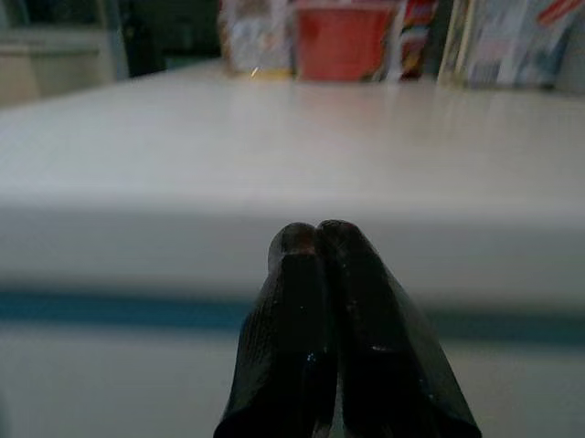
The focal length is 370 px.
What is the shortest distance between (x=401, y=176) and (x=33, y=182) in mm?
135

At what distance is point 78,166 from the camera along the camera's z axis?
14.6 cm

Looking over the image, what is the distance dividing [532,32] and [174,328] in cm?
48.5

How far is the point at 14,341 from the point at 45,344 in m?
0.01

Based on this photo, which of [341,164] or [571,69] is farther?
[571,69]

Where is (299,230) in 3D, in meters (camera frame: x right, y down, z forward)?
(0.002, 0.004, 0.097)

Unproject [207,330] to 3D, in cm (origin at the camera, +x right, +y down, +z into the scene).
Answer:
(-3.6, 5.0, 15.5)

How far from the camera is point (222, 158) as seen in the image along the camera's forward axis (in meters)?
0.16

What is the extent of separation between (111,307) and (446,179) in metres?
0.14

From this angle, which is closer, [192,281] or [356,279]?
[356,279]

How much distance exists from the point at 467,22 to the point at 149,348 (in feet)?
1.56

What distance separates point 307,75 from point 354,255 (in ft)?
1.37

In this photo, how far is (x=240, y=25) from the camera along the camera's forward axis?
48.5 cm

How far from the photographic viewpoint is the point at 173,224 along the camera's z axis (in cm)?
11.7

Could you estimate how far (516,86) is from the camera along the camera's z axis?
0.44 m

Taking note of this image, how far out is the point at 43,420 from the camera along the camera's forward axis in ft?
0.65

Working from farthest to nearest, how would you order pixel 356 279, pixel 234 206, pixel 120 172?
pixel 120 172, pixel 234 206, pixel 356 279

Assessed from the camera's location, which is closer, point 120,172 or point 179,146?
point 120,172

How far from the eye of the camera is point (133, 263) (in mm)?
123

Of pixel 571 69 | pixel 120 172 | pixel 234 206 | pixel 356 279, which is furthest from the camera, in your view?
pixel 571 69

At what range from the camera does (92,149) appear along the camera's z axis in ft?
0.55

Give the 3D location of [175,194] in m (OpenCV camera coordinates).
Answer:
(-0.039, -0.007, 0.122)

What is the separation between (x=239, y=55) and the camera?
501 mm
